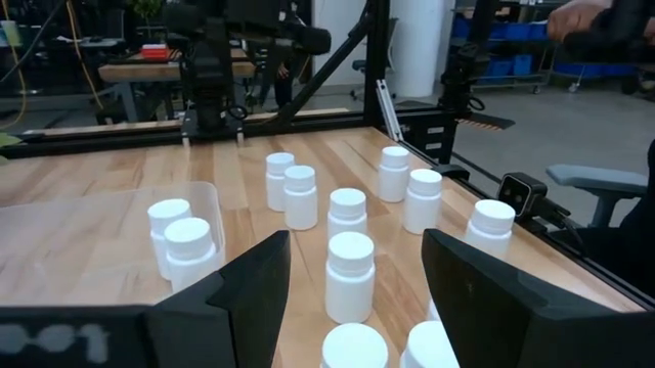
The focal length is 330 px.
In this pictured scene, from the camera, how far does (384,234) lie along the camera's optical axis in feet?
1.29

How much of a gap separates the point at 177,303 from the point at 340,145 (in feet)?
2.04

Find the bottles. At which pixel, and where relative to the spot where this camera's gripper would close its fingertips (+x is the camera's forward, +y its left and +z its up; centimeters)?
(349,275), offset (14.4, -0.5, -4.9)

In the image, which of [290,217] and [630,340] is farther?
[290,217]

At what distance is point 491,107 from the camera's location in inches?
172.02

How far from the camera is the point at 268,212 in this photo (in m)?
0.44

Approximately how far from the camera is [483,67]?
797mm

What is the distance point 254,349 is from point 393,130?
2.241 feet

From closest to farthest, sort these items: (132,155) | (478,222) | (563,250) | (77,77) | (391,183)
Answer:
1. (478,222)
2. (563,250)
3. (391,183)
4. (132,155)
5. (77,77)

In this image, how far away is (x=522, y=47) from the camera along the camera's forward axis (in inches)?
178.93

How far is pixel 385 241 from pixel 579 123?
4524mm

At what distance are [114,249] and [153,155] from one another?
0.30m

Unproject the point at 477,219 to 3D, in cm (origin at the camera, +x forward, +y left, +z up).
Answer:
(31.3, -14.0, -3.1)

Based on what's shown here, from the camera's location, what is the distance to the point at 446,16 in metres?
4.43

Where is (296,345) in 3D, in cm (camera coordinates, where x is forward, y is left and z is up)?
(25.9, 2.6, -12.4)

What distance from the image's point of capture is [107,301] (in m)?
0.30

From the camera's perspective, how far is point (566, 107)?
4447 mm

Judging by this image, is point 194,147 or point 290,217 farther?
point 194,147
